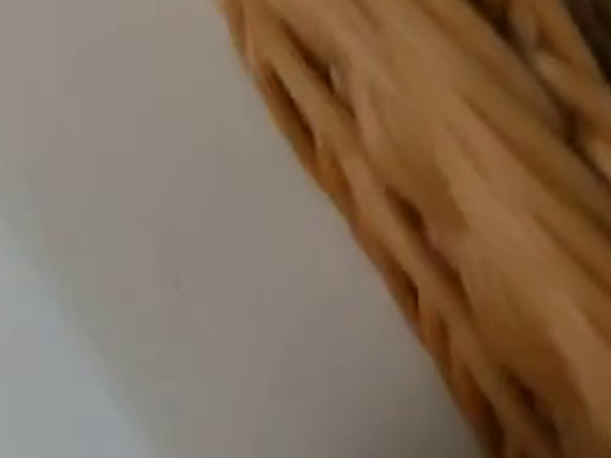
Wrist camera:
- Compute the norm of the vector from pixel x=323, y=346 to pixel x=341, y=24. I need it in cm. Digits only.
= 5.1
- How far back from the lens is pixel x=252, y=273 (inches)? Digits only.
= 7.5
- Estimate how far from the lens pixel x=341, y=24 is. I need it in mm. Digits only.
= 158
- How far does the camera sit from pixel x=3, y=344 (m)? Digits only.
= 0.170
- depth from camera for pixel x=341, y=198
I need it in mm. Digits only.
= 185
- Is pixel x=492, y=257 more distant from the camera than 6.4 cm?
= yes
